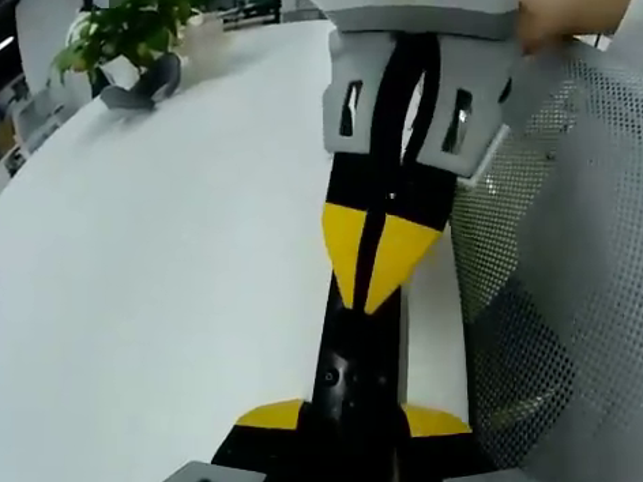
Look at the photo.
Between point column 442, row 59 and point column 120, row 371, which is at greater depth?
Answer: Point column 120, row 371.
Compute the norm of the vector from the white worktop @ column 151, row 292 to the black remote control @ column 356, row 456.
Answer: 0.162 m.
Tell me which of the black remote control @ column 356, row 456 and the white worktop @ column 151, row 292 is more distant from the lens.
Answer: The white worktop.
If I'm looking through this camera, how far away is point column 194, row 217?
Answer: 0.215 m.
From where this photo was taken, how far away is point column 309, row 384?
Answer: 0.129 m.
Give the depth of point column 281, row 247 relative to the camera.
Answer: 0.187 m.
